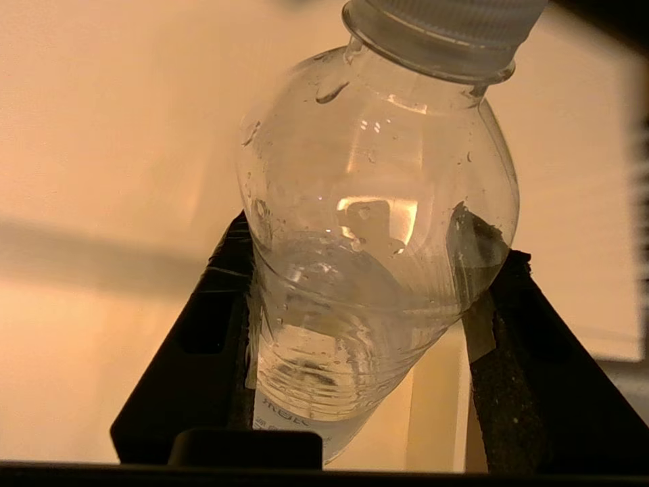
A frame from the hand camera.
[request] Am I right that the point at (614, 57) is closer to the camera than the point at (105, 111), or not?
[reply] No
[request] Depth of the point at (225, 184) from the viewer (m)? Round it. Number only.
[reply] 0.24
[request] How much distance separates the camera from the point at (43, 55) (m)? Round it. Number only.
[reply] 0.20
